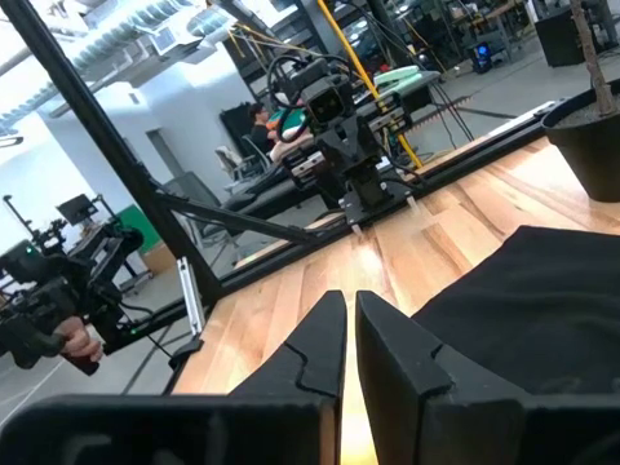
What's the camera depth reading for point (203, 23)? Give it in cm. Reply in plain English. Relative to the camera, point (203, 23) sits at a depth of 505.8 centimetres.
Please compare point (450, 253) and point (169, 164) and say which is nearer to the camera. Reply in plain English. Between point (450, 253) and point (169, 164), the one closer to the camera is point (450, 253).
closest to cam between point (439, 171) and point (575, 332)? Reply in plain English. Point (439, 171) and point (575, 332) differ in depth, and the closer of them is point (575, 332).
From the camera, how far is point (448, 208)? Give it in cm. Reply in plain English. The camera is separated from point (448, 208) by 64.5 centimetres.
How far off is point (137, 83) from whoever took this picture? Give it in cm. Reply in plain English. The distance from the camera to point (137, 83) is 506.4 centimetres.
